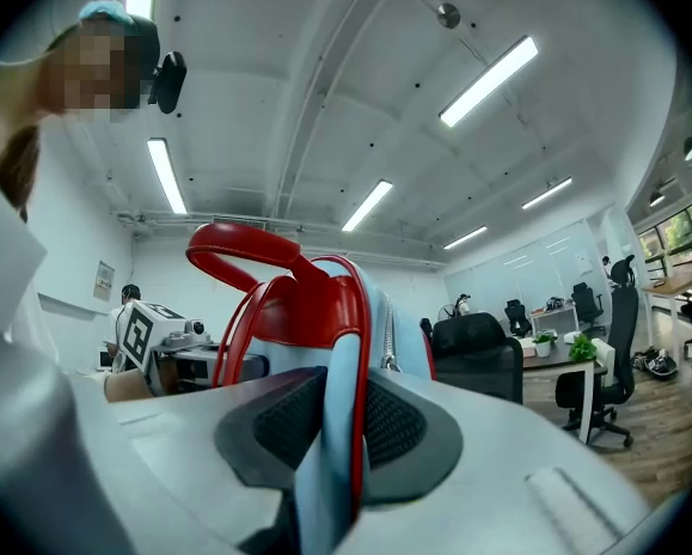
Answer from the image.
> Quick one: the point at x=463, y=220 or the point at x=448, y=165, which is farther out from the camera? Reply in plain English.
The point at x=463, y=220.
> How much distance separates the camera from the point at x=457, y=285, in feet? Reply in plain English.
I'd estimate 17.6 ft.
> For this image, determine the depth of the point at x=346, y=214. I need it in feet. Reply in plain English.
Around 13.5 ft.
> For my depth test, please say which of the point at x=447, y=217 and the point at x=416, y=154 is the farther object. Reply in plain English.
The point at x=447, y=217, by depth.
